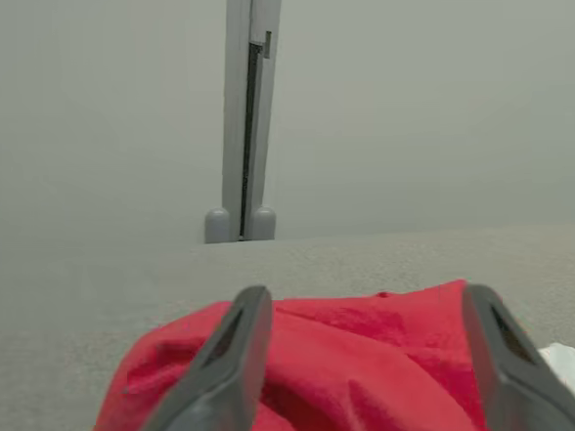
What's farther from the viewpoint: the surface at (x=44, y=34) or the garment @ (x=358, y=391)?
It would be the surface at (x=44, y=34).
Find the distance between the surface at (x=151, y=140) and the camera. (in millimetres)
Roughly 688mm.
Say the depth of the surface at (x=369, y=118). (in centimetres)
About 75.0cm from the camera.
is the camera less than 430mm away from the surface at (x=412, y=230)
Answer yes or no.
no
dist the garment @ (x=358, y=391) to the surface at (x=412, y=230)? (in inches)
About 28.6in, straight-line.
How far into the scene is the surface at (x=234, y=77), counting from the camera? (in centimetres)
Looks like 67.7cm.
